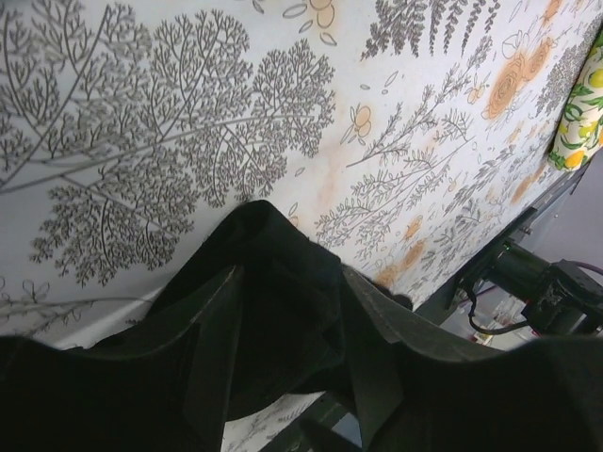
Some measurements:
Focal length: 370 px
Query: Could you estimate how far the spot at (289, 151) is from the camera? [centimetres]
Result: about 15.3 centimetres
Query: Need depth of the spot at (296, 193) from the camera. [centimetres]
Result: about 16.9 centimetres
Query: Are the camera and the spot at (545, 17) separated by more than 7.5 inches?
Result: yes
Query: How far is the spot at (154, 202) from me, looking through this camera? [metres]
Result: about 0.124 metres
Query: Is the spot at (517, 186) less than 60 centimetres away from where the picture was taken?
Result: yes
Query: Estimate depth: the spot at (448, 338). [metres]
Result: about 0.077 metres
